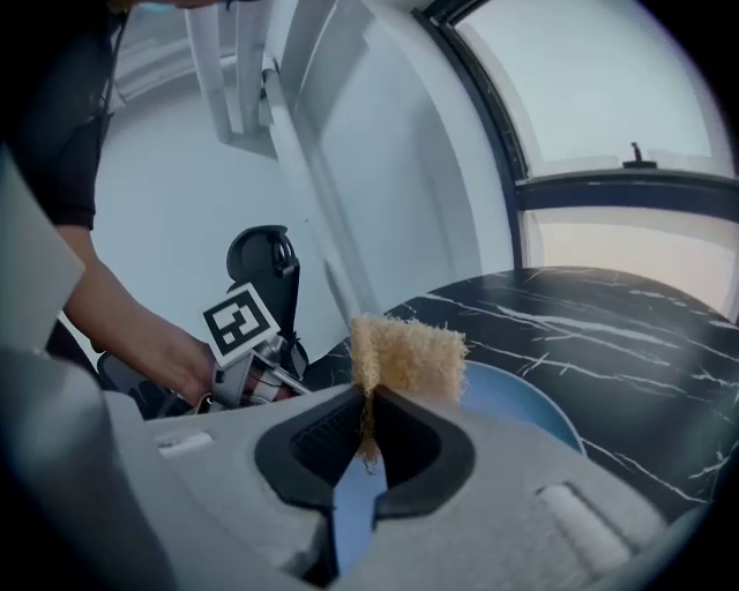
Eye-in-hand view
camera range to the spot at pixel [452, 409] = 6.9 centimetres
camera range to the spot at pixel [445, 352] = 9.7 centimetres
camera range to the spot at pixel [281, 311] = 76.2 centimetres
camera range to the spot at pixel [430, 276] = 61.6 centimetres
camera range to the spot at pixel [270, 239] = 53.5 centimetres
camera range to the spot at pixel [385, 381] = 10.2 centimetres
